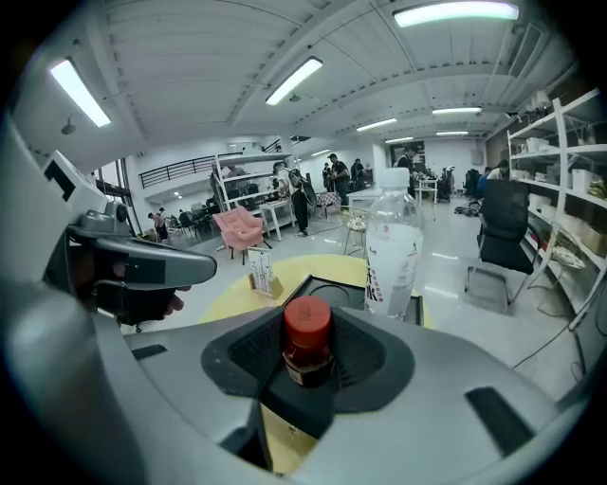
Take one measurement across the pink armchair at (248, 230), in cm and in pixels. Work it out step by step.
Actual span ≈ 72.7 cm
Opposite edges: (224, 241), (262, 225)
Span in the image = √((262 − 224)² + (241 − 225)²) = 41 px
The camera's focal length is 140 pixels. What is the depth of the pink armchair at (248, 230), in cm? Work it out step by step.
Distance = focal length × actual span / span in the image = 140 × 72.7 / 41 = 248.2 cm
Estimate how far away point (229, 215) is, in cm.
252.3
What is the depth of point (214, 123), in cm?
249.9
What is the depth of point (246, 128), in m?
3.01
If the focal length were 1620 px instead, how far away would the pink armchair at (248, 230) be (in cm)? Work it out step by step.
Distance = focal length × actual span / span in the image = 1620 × 72.7 / 41 = 2872.5 cm
